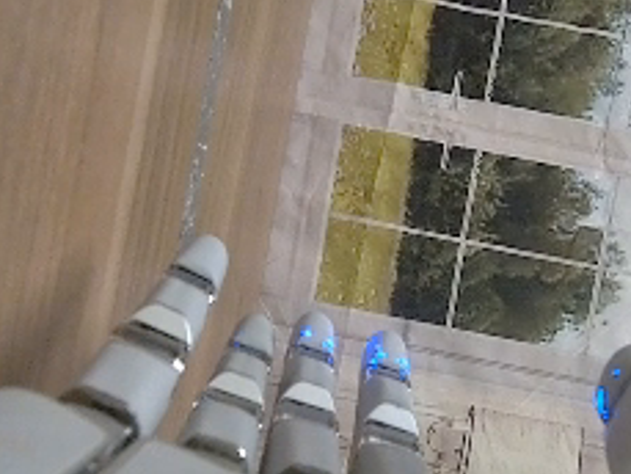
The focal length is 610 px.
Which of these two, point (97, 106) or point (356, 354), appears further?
point (356, 354)

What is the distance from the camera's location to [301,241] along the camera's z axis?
0.570 meters

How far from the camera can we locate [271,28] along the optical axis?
1.425ft

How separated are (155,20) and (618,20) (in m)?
0.477

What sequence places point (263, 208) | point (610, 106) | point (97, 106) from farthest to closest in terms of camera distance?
1. point (610, 106)
2. point (263, 208)
3. point (97, 106)

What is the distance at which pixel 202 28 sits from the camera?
0.973ft

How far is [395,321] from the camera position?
0.556 metres

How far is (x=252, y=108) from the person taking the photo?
417mm

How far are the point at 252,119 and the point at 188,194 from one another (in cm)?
12.7

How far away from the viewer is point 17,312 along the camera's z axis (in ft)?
0.577

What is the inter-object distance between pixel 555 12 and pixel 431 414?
1.169ft

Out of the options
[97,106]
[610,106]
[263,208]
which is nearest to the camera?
[97,106]

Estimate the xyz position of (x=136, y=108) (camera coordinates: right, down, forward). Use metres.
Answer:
(-0.063, -0.040, 0.235)

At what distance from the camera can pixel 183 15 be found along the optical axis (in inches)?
10.55

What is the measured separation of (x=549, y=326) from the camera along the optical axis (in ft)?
1.785

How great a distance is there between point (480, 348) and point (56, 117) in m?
0.445

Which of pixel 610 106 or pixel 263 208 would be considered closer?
pixel 263 208

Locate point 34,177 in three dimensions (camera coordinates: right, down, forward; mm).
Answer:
(-74, -13, 175)

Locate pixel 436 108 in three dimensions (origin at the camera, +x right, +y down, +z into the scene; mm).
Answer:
(113, -104, 574)

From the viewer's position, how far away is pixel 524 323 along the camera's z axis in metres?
0.546

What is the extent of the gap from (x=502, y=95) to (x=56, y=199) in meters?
0.467

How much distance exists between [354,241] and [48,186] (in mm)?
399
